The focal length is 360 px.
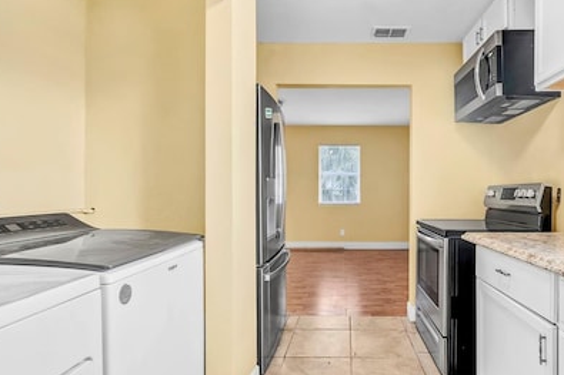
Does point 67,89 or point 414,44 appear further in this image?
point 414,44

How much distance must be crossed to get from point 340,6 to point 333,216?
17.0ft

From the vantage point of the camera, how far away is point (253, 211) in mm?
2060

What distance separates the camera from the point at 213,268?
170 cm

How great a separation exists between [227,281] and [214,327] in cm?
21

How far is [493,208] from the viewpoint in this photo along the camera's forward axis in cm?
246

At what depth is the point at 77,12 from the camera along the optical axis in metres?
2.14

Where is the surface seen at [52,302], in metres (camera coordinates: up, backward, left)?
(-0.26, -0.88, 0.49)

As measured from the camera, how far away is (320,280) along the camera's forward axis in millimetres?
4631

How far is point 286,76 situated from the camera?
322cm

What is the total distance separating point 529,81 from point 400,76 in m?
1.24

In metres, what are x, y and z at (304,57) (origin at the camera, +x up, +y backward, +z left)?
(1.12, -3.19, -0.23)

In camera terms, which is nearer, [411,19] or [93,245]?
[93,245]

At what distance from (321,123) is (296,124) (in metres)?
0.55

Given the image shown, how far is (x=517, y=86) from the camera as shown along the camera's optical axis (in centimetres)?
195

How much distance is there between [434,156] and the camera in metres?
2.97

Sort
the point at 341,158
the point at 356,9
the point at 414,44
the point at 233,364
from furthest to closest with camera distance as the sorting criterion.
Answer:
the point at 341,158
the point at 414,44
the point at 356,9
the point at 233,364

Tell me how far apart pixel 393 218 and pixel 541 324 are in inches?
245

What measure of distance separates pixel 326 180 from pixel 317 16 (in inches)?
192

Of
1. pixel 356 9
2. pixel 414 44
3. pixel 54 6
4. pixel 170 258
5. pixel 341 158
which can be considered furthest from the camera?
pixel 341 158

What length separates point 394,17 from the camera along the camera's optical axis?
8.62 ft

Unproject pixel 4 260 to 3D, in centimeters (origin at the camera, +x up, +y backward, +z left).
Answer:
(-20, -109, 71)

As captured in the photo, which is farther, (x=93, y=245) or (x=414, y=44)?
(x=414, y=44)
